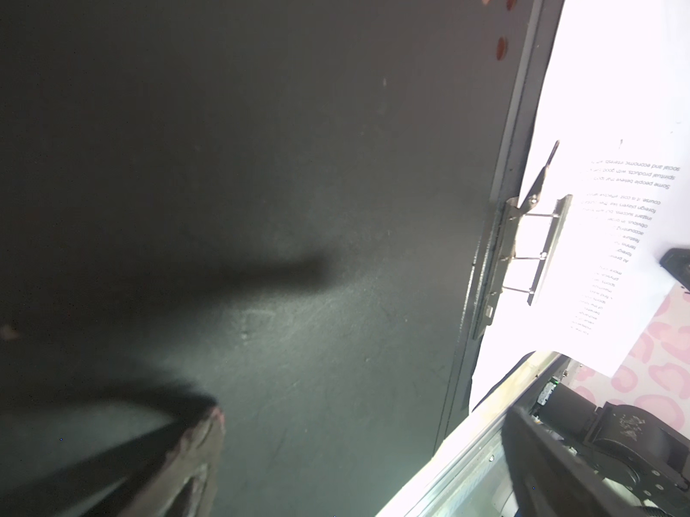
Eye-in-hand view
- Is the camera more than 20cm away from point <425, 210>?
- No.
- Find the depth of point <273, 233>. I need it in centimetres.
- 8.3cm.
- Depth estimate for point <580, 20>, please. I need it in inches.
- 5.4in.
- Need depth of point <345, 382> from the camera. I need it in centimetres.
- 12.9cm.
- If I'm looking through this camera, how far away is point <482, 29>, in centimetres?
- 10.0cm.
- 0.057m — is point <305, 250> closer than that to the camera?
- No.
